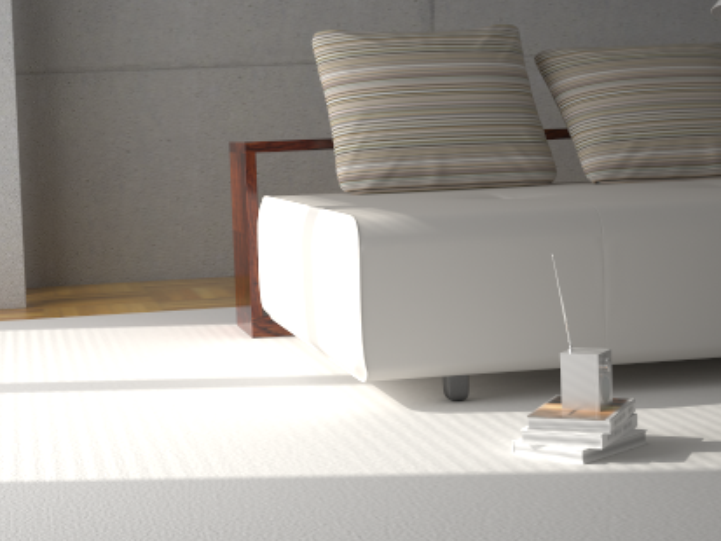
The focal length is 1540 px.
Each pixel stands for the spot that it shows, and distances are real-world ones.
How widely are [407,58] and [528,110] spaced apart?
1.55 ft

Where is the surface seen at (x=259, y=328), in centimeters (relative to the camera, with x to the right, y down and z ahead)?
(-37, 21, 564)

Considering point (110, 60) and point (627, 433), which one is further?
point (110, 60)

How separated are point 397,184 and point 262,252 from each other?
0.54 meters

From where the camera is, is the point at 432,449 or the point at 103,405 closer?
the point at 432,449

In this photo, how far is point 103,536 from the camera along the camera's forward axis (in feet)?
9.66

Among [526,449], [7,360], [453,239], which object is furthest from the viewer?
[7,360]

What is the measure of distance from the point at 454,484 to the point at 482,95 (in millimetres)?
2479

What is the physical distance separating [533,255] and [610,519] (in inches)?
50.5

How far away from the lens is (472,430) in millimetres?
3854

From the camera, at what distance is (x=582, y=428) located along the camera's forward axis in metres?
3.47

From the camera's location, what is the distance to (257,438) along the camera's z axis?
12.5ft

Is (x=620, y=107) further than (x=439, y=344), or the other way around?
(x=620, y=107)

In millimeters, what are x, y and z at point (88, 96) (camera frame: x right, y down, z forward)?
(-1389, -886, 7772)

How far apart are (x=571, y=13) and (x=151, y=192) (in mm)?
2452

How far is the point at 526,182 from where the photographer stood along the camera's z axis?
548 centimetres

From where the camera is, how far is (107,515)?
3106mm

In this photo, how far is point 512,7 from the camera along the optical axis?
823 centimetres

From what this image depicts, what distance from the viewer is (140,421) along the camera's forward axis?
4095mm

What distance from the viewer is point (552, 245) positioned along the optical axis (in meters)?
4.17

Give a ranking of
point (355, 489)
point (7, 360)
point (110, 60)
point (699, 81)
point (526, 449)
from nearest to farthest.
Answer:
point (355, 489), point (526, 449), point (7, 360), point (699, 81), point (110, 60)

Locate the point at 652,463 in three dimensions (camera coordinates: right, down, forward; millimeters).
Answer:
(633, 418, 3437)

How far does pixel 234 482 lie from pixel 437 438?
0.61 m
